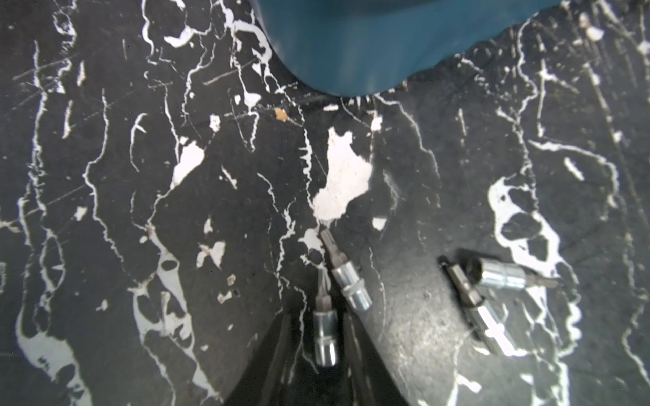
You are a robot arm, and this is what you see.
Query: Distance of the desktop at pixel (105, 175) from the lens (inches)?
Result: About 4.3 in.
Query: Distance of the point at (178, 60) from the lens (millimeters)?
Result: About 116 mm.
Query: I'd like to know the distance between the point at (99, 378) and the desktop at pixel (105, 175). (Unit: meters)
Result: About 0.085 m.
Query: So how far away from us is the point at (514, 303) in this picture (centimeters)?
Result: About 9.7 cm.
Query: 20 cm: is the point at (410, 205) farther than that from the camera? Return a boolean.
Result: False
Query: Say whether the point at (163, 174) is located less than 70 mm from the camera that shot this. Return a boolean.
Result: False
